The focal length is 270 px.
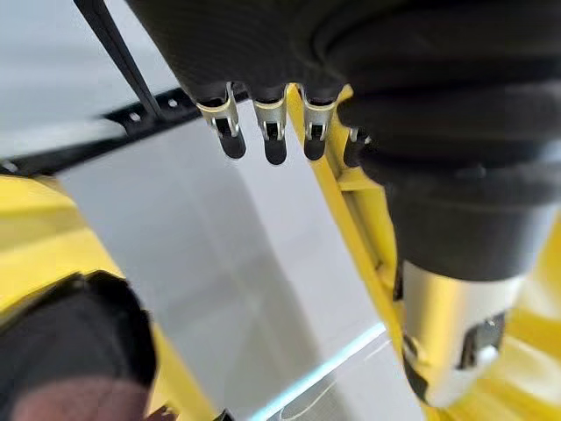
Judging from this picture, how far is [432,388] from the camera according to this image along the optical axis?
2.85 inches

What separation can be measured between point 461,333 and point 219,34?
9.0cm

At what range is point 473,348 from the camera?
0.063 meters

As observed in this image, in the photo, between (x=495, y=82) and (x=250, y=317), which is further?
(x=250, y=317)

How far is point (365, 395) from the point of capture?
888 millimetres

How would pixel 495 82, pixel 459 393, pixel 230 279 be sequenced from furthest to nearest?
pixel 230 279
pixel 459 393
pixel 495 82

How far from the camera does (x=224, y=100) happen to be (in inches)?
5.00

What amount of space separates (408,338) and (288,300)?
68.1cm

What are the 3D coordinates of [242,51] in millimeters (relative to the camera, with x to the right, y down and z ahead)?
(-11, -45, 71)

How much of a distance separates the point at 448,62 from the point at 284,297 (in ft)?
2.346

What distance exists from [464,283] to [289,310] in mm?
717

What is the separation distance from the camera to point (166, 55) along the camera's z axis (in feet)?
0.250

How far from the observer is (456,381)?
0.069m

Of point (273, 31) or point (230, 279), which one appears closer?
point (273, 31)

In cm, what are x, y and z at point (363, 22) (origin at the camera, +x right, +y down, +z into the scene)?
(1.4, -3.7, 5.0)

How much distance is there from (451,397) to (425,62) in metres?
0.080

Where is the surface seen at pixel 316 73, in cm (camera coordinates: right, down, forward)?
(0.8, -4.1, 7.4)

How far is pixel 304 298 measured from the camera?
74.7 centimetres

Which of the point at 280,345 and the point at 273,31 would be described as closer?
the point at 273,31

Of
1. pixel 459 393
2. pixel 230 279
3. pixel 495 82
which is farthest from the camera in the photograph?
pixel 230 279

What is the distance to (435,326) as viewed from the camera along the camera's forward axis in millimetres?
65

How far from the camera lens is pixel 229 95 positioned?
0.126 meters
